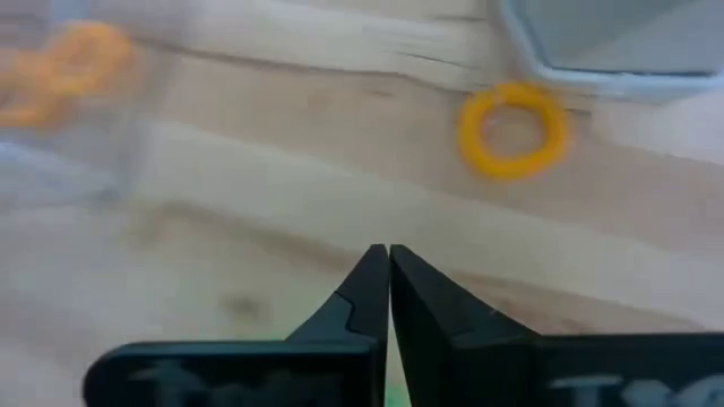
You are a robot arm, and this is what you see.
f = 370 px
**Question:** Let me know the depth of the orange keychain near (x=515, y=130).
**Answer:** Somewhere near 18.9 centimeters.

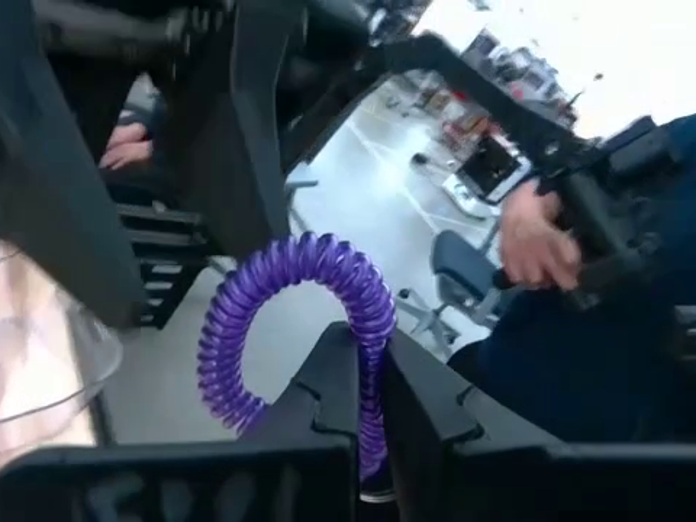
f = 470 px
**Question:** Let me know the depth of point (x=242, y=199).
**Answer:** Somewhere near 12.5 centimeters.

